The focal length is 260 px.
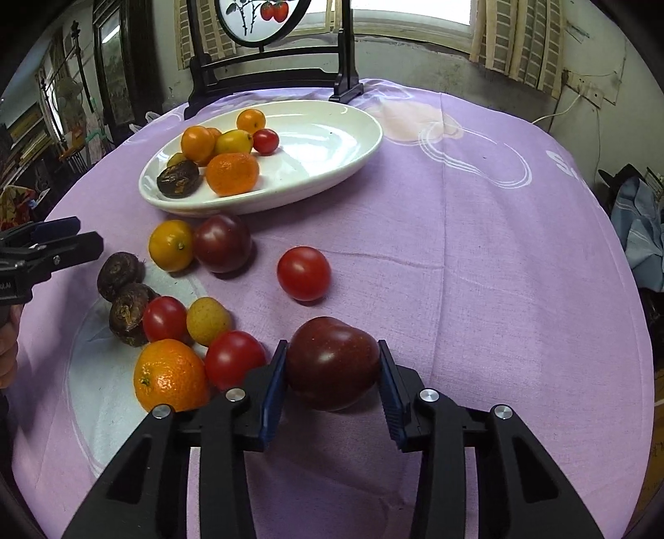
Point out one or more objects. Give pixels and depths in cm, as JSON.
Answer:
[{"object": "yellowish fruit", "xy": [207, 321], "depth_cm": 12.2}, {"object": "dark red plum", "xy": [332, 362], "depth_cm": 9.3}, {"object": "white glazed oval plate", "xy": [332, 136], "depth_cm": 26.5}, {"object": "purple cloth", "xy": [477, 256], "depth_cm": 16.2}, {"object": "smooth orange-yellow fruit", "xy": [170, 246], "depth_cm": 14.1}, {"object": "lone red tomato", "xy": [303, 273], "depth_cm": 13.5}]

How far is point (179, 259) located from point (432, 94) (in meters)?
0.512

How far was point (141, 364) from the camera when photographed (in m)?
0.092

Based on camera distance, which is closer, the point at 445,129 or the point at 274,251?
the point at 274,251

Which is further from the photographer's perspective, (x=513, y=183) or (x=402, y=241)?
(x=513, y=183)

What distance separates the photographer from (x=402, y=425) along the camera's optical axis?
69 mm

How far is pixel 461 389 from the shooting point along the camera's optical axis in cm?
11.3

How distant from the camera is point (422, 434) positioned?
0.063 m

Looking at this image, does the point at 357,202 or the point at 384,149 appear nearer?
the point at 357,202

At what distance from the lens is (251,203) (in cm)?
15.7

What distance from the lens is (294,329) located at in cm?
13.9

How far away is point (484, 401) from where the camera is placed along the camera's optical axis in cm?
10.7

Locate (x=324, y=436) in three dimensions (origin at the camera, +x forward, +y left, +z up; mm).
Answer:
(105, 4, -73)

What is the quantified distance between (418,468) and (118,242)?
0.989 feet

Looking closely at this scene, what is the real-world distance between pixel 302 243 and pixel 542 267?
189 millimetres

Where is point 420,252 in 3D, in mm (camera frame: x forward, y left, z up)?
(168, -60, 21)

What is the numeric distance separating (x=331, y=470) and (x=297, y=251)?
11.6 cm

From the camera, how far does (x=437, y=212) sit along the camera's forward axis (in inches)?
7.48
